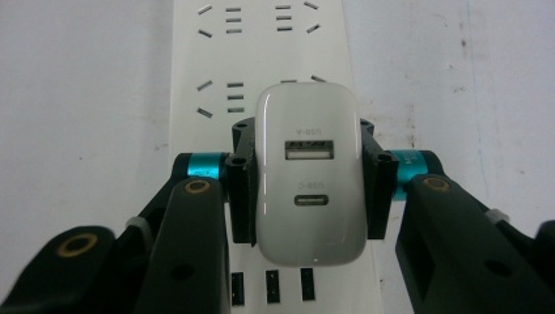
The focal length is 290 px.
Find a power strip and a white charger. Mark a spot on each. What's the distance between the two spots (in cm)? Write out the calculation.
Power strip: pixel (262, 45), depth: about 13.8 cm
White charger: pixel (309, 190), depth: about 9.2 cm
Gap across the image: about 6.8 cm
Depth gap = 13.8 - 9.2 = 4.6 cm
Total distance = sqrt(gap across the image^2 + depth gap^2) = sqrt(6.8^2 + 4.6^2) = 8.2 cm
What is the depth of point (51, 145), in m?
0.156
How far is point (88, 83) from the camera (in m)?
0.165
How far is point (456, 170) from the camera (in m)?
0.155
